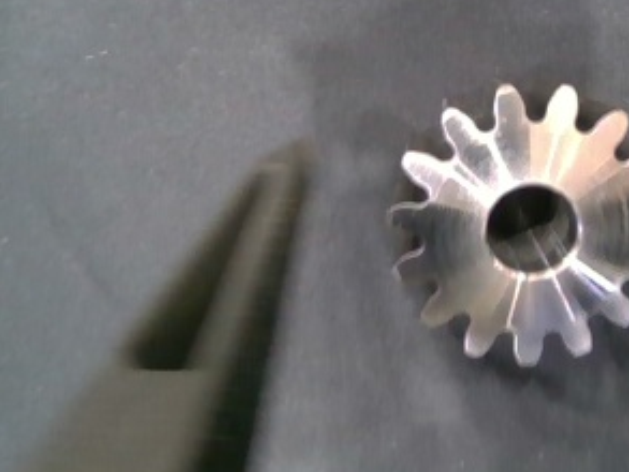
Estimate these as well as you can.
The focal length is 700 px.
- How far does the camera sit from the point at (x=533, y=222) in centimetres? Tell me briefly.
- 12 centimeters from the camera.
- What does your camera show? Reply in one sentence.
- A shiny metal gear with a round hole in its centre lies on a dark grey surface, with a blurry, tapered gripper finger nearby.
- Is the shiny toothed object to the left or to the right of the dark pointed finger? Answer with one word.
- Right
- Depth estimate for the surface at (x=396, y=406), please. (in centimetres) Tell me briefly.
- 16 centimeters.
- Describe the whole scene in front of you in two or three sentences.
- A silver metal gear with rounded teeth and a central hole sits on a plain dark grey surface, partly cut off by the right edge of the view. A dark, pointed gripper finger, blurred and with an opening in it, reaches up from the lower left. Apart from a few tiny pale specks, the rest of the surface is empty.
- what is distance of the surface at (x=589, y=9) to the camera
(in centimetres) Tell me briefly.
- 13 centimeters.
